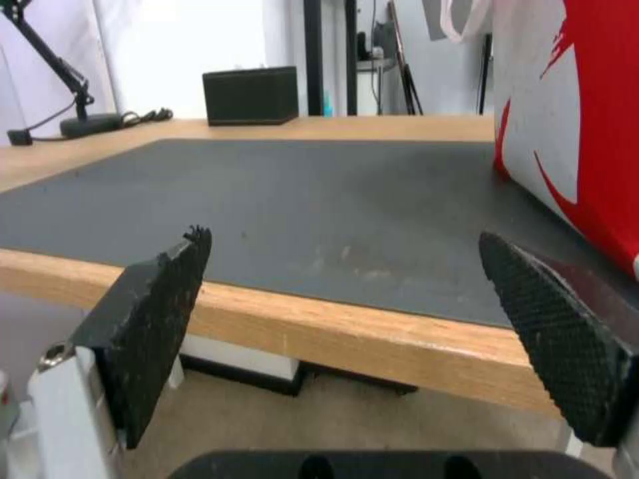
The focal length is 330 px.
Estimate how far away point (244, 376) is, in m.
1.251
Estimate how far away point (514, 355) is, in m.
0.178
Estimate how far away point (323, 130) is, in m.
0.675
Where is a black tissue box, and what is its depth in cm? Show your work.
Location: (243, 97)
Edges: (205, 101), (297, 94)
Apparent span = √((297 - 205)² + (101 - 94)²) = 92 px
Real span ≈ 22.7 cm
Distance = focal length × real span / apparent span = 330 × 22.7 / 92 = 81.4 cm
